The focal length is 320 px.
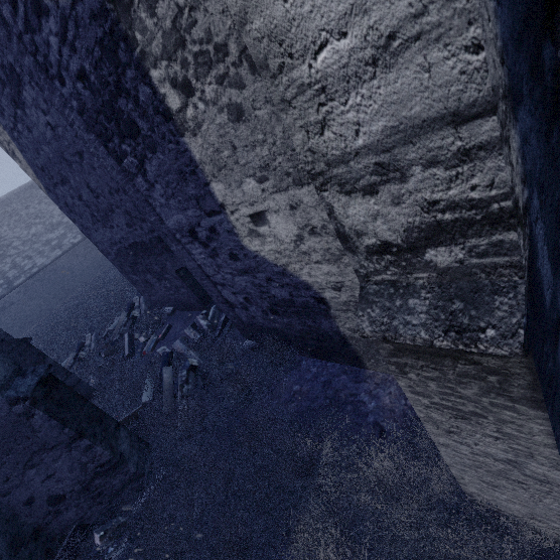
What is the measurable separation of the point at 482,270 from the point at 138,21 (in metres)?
2.99

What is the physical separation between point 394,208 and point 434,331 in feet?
1.55

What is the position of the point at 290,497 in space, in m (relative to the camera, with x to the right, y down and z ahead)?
(0.10, 2.01, 2.93)

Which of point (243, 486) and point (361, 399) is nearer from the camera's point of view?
point (243, 486)

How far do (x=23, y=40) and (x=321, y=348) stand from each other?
5004mm

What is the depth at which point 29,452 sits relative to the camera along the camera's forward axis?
364cm

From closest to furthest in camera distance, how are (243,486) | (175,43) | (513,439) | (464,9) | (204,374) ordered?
(464,9) → (513,439) → (175,43) → (243,486) → (204,374)

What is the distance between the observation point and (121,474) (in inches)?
163

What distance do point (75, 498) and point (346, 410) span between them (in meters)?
3.63

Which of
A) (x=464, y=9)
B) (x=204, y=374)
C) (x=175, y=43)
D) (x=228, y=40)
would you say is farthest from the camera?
(x=204, y=374)

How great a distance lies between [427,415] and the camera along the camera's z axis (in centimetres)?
174

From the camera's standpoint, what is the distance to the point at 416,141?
3.11 ft

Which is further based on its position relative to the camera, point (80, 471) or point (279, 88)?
point (80, 471)

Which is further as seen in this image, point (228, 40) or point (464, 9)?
point (228, 40)

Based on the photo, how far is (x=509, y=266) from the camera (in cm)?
102

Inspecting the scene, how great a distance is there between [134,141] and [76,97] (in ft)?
2.86

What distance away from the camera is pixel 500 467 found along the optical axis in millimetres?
1702

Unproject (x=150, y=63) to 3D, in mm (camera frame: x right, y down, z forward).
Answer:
(-1085, -1802, 2735)

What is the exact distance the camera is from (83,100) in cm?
366

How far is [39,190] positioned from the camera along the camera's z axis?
28715 mm

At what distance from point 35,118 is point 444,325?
310 inches

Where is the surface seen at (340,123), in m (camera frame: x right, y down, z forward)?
(0.19, -0.50, 1.05)

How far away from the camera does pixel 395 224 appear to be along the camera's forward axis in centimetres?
116
